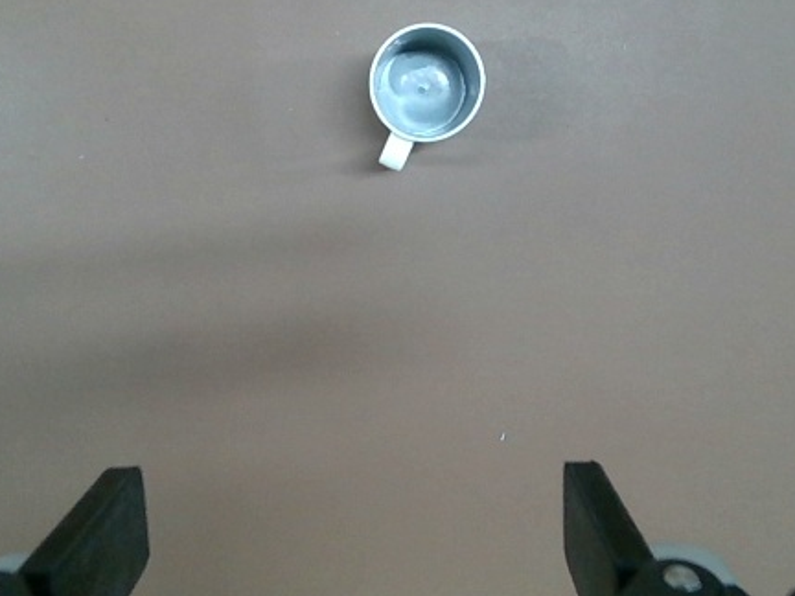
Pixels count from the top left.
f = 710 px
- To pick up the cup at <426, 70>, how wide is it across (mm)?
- About 89 millimetres, judging by the image.
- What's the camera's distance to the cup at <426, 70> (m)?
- I'd say 0.586 metres.
